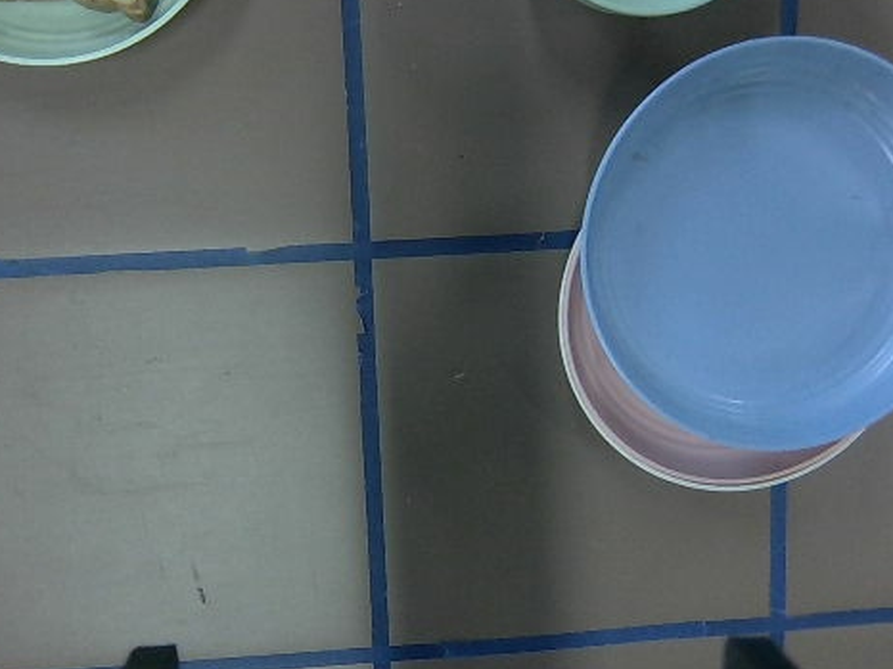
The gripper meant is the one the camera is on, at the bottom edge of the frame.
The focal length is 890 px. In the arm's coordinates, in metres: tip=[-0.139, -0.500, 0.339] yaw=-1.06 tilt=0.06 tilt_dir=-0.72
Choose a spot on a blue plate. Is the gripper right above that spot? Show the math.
Blue plate: at (778, 196)
Where the gripper would land: (367, 387)
Offset right in the image ≈ 0.230 m
Offset up in the image ≈ 0.104 m
Image right, in the arm's axes = (cos(yaw), sin(yaw)) = (cos(-1.06), sin(-1.06)) = (0.489, -0.872)
Image up, in the arm's axes = (-sin(yaw), cos(yaw)) = (0.872, 0.489)
Move = offset right · image right + offset up · image up = 0.230 · (0.489, -0.872) + 0.104 · (0.872, 0.489) = (0.203, -0.150) m
Goal = tip + move = (-0.139, -0.500) + (0.203, -0.150) = (0.064, -0.650) m
Distance to move = √(0.203² + (-0.150)²) = 0.252 m
Lined up (within 0.02 m)? 0.252 ≥ 0.02, so no
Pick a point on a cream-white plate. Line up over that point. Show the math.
Cream-white plate: at (2, 31)
Where the gripper would land: (367, 387)
Offset right in the image ≈ -0.189 m
Offset up in the image ≈ 0.195 m
Image right, in the arm's axes = (cos(yaw), sin(yaw)) = (cos(-1.06), sin(-1.06)) = (0.489, -0.872)
Image up, in the arm's axes = (-sin(yaw), cos(yaw)) = (0.872, 0.489)
Move = offset right · image right + offset up · image up = -0.189 · (0.489, -0.872) + 0.195 · (0.872, 0.489) = (0.078, 0.260) m
Goal = tip + move = (-0.139, -0.500) + (0.078, 0.260) = (-0.061, -0.240) m
Distance to move = √(0.078² + 0.260²) = 0.271 m
Lined up to begin with (within 0.02 m)? 0.271 ≥ 0.02, so no
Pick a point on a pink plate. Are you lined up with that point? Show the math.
Pink plate: at (675, 455)
Where the gripper would land: (367, 387)
Offset right in the image ≈ 0.174 m
Offset up in the image ≈ -0.041 m
Image right, in the arm's axes = (cos(yaw), sin(yaw)) = (cos(-1.06), sin(-1.06)) = (0.489, -0.872)
Image up, in the arm's axes = (-sin(yaw), cos(yaw)) = (0.872, 0.489)
Move = offset right · image right + offset up · image up = 0.174 · (0.489, -0.872) + (-0.041) · (0.872, 0.489) = (0.049, -0.172) m
Goal = tip + move = (-0.139, -0.500) + (0.049, -0.172) = (-0.090, -0.672) m
Distance to move = √(0.049² + (-0.172)²) = 0.179 m
Lined up (within 0.02 m)? 0.179 ≥ 0.02, so no
